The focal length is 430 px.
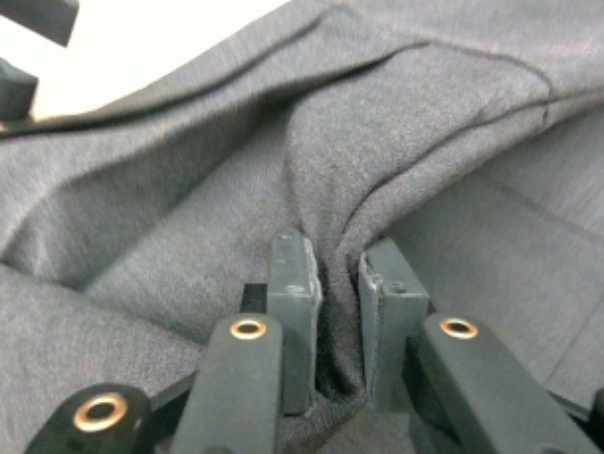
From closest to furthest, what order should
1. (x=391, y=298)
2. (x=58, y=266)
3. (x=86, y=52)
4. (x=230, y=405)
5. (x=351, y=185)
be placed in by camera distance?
(x=230, y=405), (x=391, y=298), (x=351, y=185), (x=58, y=266), (x=86, y=52)

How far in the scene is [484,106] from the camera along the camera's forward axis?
0.429 feet

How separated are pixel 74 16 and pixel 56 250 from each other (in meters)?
0.097

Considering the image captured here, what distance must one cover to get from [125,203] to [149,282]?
0.129 feet

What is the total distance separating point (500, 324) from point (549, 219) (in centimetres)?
5.3

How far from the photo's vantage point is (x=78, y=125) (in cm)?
20.9

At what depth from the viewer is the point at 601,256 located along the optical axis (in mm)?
170

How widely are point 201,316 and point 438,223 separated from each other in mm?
101

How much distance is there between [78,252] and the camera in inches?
6.99

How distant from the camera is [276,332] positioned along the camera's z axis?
7.3 centimetres

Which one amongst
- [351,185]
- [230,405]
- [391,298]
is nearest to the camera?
[230,405]

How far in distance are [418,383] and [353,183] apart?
64 mm

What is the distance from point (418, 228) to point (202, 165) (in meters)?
0.099

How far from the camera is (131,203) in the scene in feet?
0.615

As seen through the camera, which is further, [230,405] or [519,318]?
[519,318]

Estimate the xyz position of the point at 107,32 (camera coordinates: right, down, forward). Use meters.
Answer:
(-0.113, -0.113, 0.247)

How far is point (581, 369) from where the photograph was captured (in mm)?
150

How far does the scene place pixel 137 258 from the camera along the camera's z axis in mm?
180

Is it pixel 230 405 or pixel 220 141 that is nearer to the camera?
pixel 230 405

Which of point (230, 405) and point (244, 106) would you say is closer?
point (230, 405)

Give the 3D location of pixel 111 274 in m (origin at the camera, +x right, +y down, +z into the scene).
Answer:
(-0.079, 0.020, 0.177)

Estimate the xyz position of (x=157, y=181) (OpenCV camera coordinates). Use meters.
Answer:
(-0.065, -0.020, 0.191)

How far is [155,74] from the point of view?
230mm
